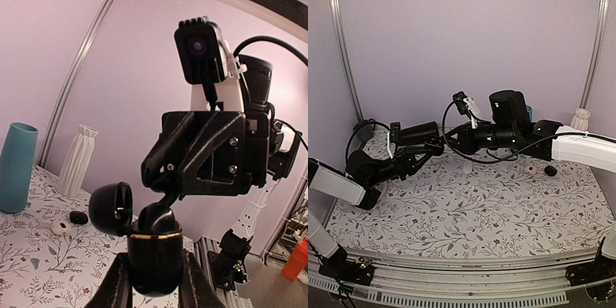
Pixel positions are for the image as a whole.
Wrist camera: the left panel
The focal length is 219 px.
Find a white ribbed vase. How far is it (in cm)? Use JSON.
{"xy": [77, 160], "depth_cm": 67.0}
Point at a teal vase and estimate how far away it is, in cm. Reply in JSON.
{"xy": [14, 168], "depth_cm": 42.8}
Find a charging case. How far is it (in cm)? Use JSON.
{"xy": [155, 256], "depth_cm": 7.2}
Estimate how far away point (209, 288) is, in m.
0.07
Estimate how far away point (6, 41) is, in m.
0.44
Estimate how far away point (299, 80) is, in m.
0.72
